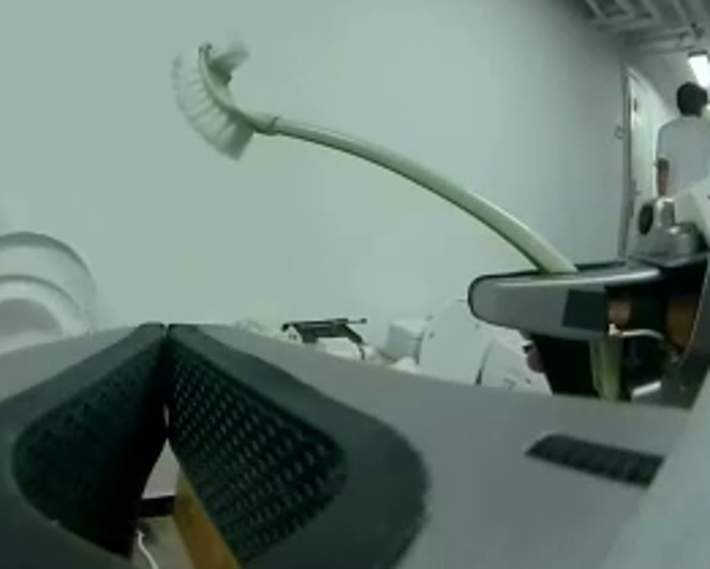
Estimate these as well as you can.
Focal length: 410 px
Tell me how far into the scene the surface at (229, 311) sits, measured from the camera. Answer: 1.26 m.
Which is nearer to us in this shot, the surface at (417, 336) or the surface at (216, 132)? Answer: The surface at (216, 132).
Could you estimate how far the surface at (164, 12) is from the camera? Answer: 0.87 m.
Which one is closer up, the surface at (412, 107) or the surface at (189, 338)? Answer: The surface at (189, 338).
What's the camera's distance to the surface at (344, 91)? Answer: 1.35 m.
